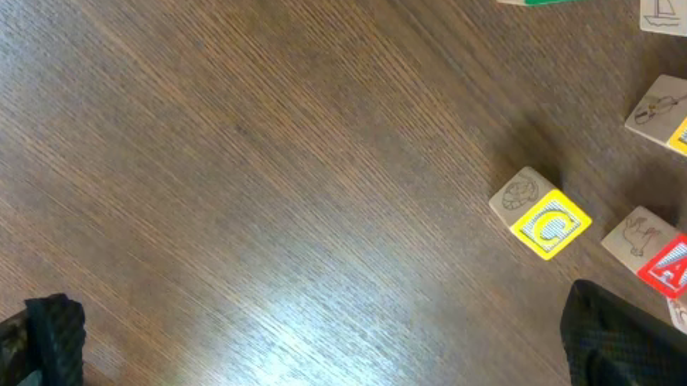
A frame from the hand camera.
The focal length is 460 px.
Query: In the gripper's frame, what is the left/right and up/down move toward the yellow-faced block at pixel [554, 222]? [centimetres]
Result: It's 12.1 centimetres to the right and 5.6 centimetres down in the gripper's frame.
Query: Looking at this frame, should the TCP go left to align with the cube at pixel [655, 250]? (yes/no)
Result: No
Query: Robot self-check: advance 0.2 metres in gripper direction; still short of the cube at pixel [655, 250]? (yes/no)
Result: No
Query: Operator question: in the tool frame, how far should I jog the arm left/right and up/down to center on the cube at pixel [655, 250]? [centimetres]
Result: In the gripper frame, pointing the fingers straight at the cube at pixel [655, 250] calls for a shift of 17.6 centimetres to the right and 7.3 centimetres down.
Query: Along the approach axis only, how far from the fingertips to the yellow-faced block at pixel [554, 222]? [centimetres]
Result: 11.6 centimetres in the pointing direction.
